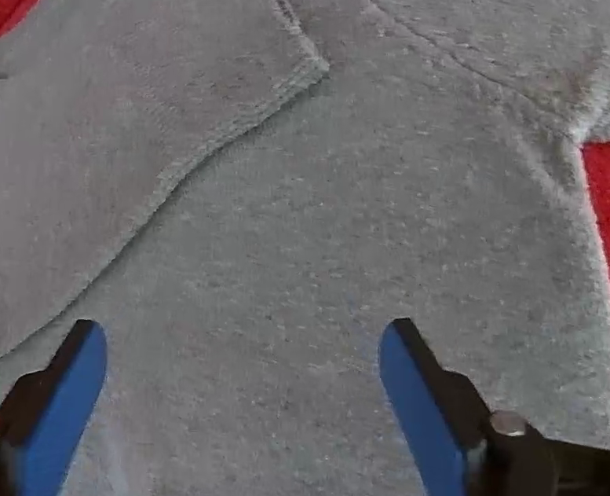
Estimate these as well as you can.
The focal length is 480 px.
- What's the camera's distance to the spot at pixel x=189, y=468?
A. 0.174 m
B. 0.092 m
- A. 0.174 m
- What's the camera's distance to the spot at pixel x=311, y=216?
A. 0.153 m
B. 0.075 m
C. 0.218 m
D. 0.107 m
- A. 0.153 m
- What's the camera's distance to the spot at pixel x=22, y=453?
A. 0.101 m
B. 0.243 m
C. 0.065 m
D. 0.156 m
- C. 0.065 m
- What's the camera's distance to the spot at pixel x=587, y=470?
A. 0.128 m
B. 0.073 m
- B. 0.073 m
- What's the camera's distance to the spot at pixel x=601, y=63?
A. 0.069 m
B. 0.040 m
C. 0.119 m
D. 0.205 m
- C. 0.119 m
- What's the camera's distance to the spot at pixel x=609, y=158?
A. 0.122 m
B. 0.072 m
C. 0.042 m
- A. 0.122 m
